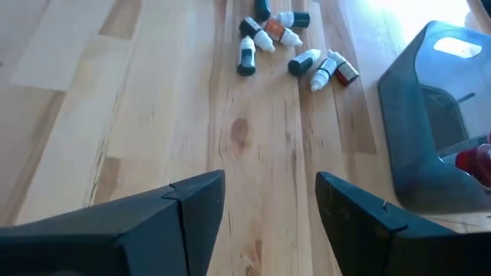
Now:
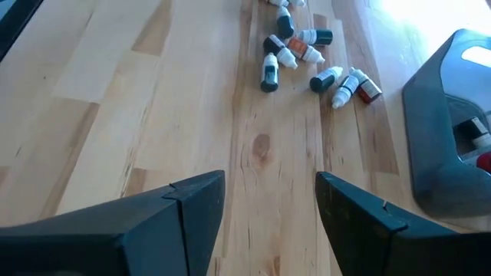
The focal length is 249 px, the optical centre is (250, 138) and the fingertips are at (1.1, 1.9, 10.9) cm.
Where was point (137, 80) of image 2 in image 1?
[107, 65]
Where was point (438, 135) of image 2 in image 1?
[416, 128]
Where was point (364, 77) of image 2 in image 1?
[342, 59]
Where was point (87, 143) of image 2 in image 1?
[54, 133]
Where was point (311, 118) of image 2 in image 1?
[290, 101]
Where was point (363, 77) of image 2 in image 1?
[340, 60]
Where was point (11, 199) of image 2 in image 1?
out of view
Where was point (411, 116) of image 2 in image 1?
[388, 105]
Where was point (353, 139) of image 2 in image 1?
[332, 121]
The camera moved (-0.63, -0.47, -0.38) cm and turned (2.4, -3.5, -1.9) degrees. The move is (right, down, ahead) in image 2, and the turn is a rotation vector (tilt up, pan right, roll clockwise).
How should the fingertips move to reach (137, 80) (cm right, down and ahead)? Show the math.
Same point in image 1: (107, 65)
Lens distortion: small
With the camera's turn undone = (107, 65) rotated by (-2.4, 3.5, 1.9) degrees = (130, 74)
Parallax in x = 130 - 137 = -7 px, too small to triangulate
Estimated depth ≈ 24.8 cm
Right of the camera = (x - centre x) × depth / focal length = (137 - 250) × 24.8 / 249 = -11.3 cm
Down from the camera = (y - centre y) × depth / focal length = (80 - 138) × 24.8 / 249 = -5.8 cm
Offset = (right, down, depth) - fingertips = (-11.3, -5.8, 24.8) - (1.1, 1.9, 10.9) = (-12.4, -7.7, 13.9) cm
Is that point where the fingertips would close? no
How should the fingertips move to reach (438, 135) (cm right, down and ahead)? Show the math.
Same point in image 1: (416, 128)
Lens distortion: small
With the camera's turn undone = (416, 128) rotated by (-2.4, 3.5, 1.9) degrees = (439, 144)
Parallax in y = 144 - 135 = 9 px, too small to triangulate
Estimated depth ≈ 23.9 cm
Right of the camera ≈ 18.3 cm
Down from the camera ≈ -0.3 cm
Offset = (right, down, depth) - fingertips = (18.3, -0.3, 23.9) - (1.1, 1.9, 10.9) = (17.2, -2.2, 13.0) cm
Is that point where the fingertips would close? no
